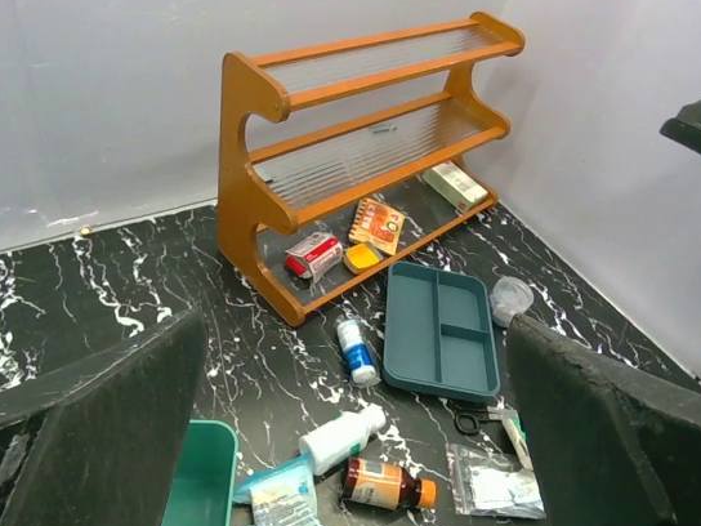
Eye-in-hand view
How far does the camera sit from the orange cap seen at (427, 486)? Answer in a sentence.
Along the camera's viewing axis, the orange cap seen at (427, 486) is 53.7 cm out.
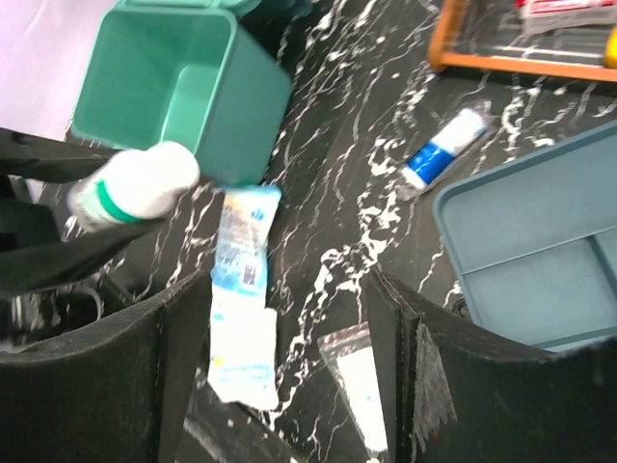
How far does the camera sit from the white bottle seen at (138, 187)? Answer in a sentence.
Along the camera's viewing axis, the white bottle seen at (138, 187) is 23.7 cm out.
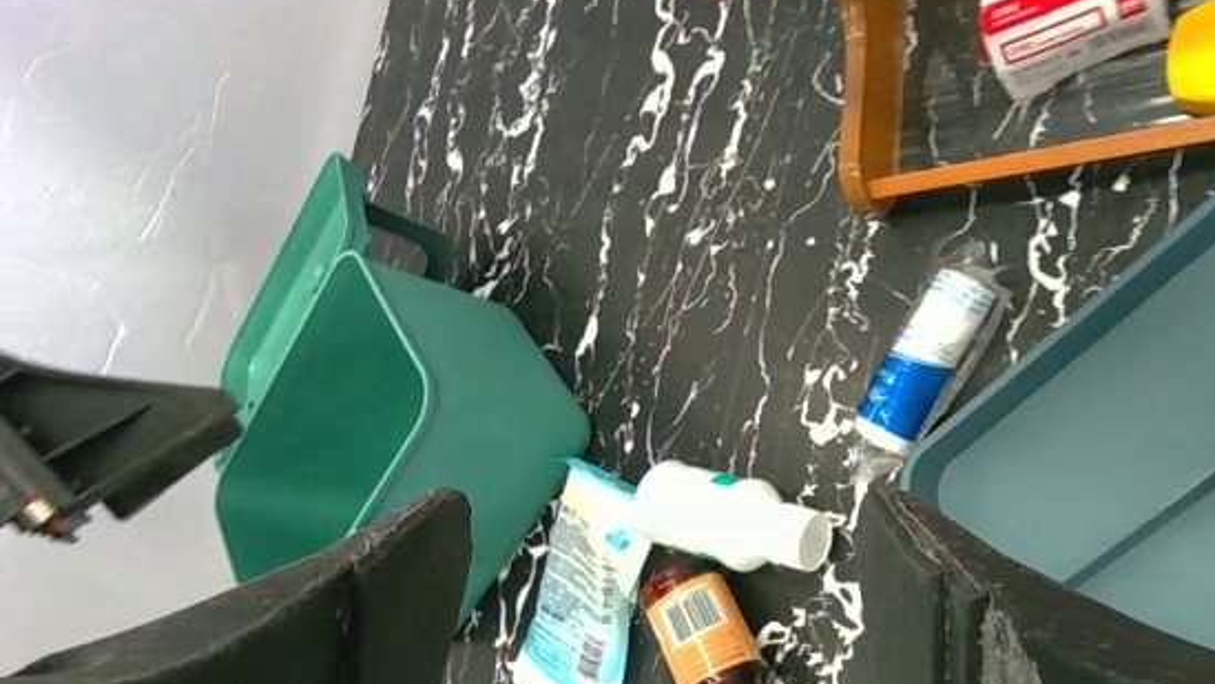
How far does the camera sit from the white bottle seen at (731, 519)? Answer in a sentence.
Along the camera's viewing axis, the white bottle seen at (731, 519) is 41.6 cm out.
